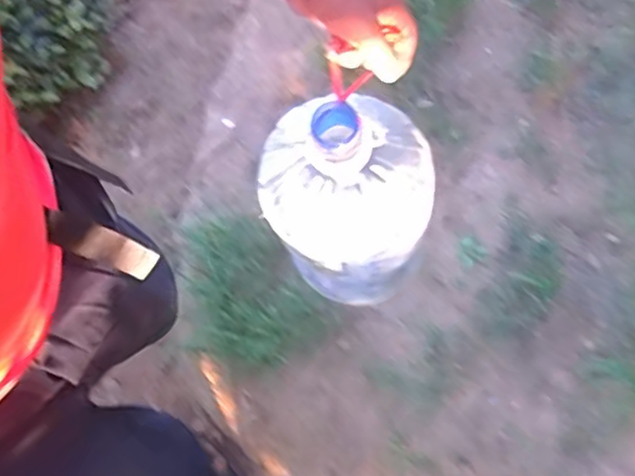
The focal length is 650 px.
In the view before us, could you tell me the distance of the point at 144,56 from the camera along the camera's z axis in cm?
173.1

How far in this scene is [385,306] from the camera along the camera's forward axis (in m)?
1.32

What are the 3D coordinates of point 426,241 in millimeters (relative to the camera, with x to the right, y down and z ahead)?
(238, 8, 1409)

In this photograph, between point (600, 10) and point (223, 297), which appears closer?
point (223, 297)

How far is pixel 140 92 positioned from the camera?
166.8 centimetres

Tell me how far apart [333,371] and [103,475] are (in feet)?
1.95

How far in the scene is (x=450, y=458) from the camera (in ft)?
3.98

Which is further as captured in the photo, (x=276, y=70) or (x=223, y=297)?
(x=276, y=70)

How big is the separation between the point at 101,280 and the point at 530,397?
0.87 m

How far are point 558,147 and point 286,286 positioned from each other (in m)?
0.70

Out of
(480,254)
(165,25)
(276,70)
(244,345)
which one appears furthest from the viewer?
(165,25)

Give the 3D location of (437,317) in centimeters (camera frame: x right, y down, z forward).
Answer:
(24.0, 15.8, 129.3)

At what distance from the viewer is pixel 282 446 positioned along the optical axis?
1.23 meters

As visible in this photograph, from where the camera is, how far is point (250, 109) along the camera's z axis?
1.52 m

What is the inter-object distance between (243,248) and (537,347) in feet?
2.06

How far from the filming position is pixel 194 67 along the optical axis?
1.72 meters

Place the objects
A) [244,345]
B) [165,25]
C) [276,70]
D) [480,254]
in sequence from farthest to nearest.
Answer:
1. [165,25]
2. [276,70]
3. [480,254]
4. [244,345]

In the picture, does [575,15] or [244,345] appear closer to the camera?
[244,345]

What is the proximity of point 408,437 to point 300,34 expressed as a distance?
0.98 metres

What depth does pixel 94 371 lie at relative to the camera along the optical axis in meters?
0.75

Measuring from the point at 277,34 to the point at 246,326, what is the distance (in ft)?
2.62

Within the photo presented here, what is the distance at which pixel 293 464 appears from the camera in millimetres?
1229

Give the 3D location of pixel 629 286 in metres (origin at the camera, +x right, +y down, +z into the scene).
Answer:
(0.642, 0.100, 1.330)
